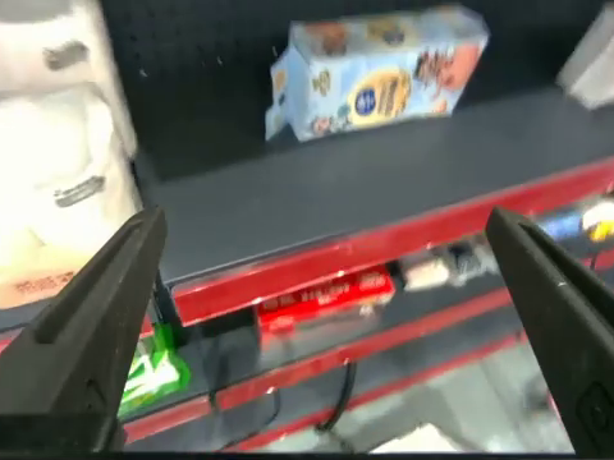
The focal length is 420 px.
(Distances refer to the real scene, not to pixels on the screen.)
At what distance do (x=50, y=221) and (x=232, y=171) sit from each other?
209 millimetres

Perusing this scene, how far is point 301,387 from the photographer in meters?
1.131

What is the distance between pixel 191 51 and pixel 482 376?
1.305 meters

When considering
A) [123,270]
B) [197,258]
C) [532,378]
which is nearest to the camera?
[123,270]

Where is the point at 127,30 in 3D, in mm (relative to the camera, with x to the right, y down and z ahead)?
(-215, -240, 491)

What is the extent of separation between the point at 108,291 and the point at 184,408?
72.8 cm

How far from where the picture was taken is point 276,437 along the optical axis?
1086mm

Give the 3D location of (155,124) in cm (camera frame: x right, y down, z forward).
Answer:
(-18.4, -12.8, 50.0)

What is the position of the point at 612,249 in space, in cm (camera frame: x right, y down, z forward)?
(70.9, 4.6, 96.9)

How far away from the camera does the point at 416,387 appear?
4.299 feet

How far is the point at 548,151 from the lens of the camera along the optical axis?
519mm

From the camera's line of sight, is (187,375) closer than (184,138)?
No

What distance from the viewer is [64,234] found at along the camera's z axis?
1.007ft

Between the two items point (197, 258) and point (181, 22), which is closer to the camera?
point (197, 258)

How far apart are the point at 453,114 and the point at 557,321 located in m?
0.506

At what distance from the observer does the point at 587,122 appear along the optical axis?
556 millimetres

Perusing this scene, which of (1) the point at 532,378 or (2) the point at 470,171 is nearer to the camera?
(2) the point at 470,171

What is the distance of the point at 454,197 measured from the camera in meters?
0.464

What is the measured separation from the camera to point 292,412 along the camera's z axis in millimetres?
1106

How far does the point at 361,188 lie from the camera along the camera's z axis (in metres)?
0.463

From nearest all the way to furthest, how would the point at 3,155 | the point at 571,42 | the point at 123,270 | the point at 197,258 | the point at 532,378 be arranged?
the point at 123,270, the point at 3,155, the point at 197,258, the point at 571,42, the point at 532,378

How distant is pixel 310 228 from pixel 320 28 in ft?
0.704

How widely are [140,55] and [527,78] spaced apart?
0.535 meters
